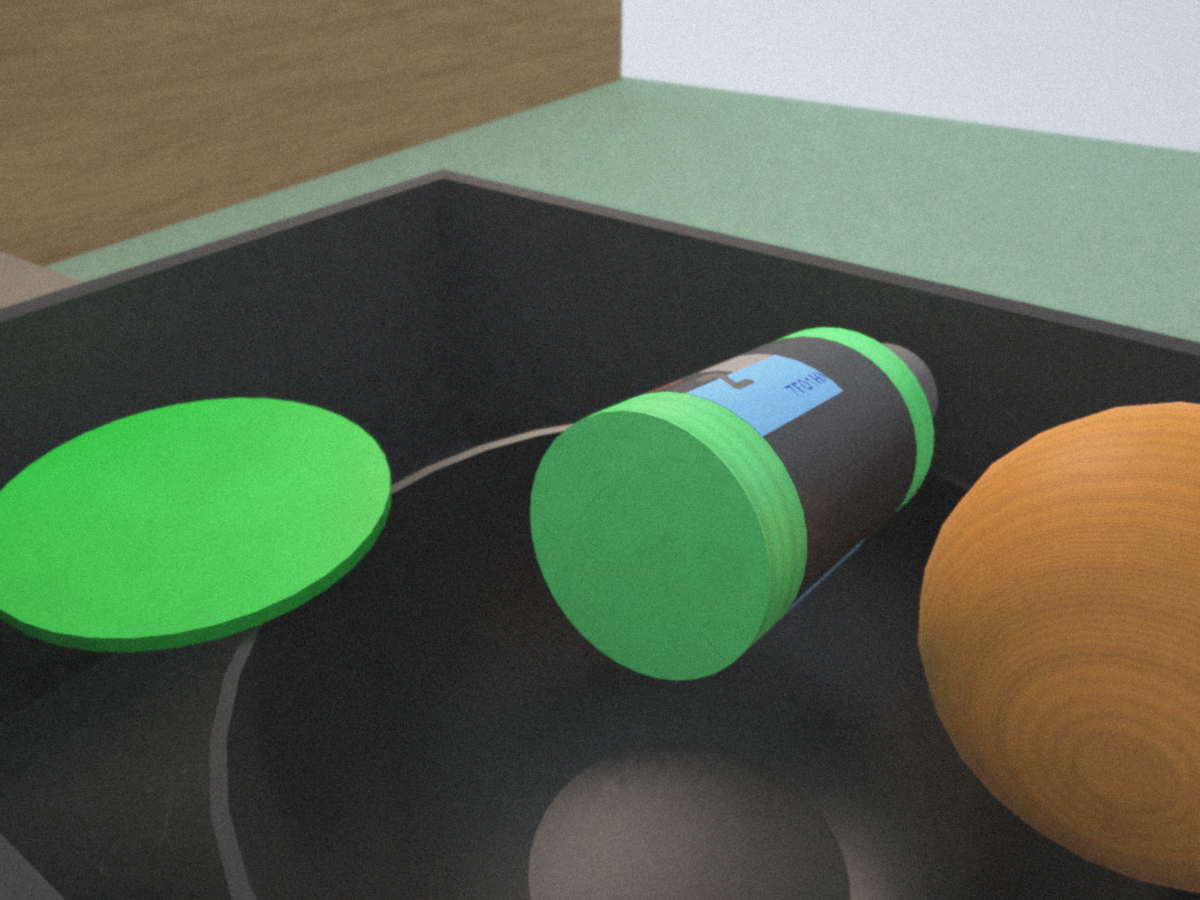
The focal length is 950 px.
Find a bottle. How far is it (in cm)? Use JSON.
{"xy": [728, 495], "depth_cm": 15.8}
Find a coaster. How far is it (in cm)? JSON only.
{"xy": [187, 523], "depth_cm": 22.9}
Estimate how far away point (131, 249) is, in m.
2.80
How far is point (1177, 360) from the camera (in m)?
0.24
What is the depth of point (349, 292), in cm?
34.4
